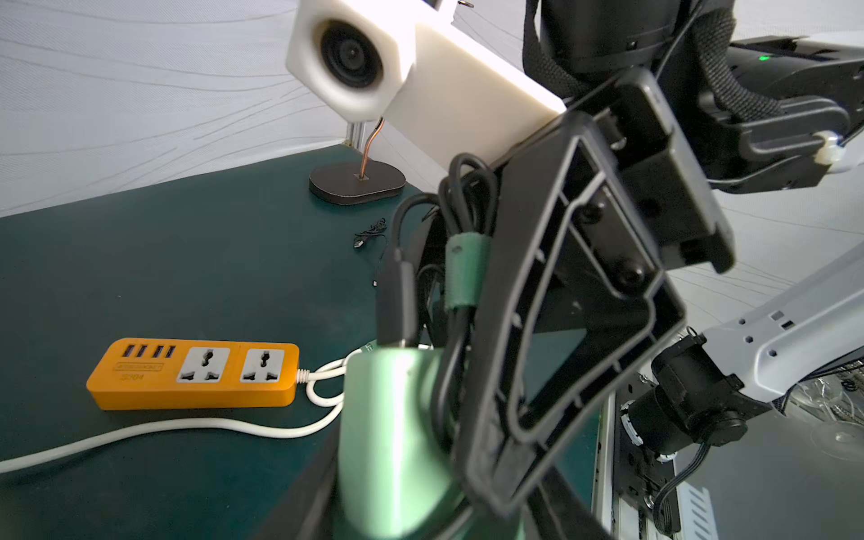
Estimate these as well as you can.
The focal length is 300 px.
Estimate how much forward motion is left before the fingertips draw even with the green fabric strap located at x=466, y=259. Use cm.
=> 0.8
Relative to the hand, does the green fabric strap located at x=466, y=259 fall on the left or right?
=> right
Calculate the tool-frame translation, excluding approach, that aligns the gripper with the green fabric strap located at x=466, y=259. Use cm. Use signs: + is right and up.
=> 1.0, 5.3
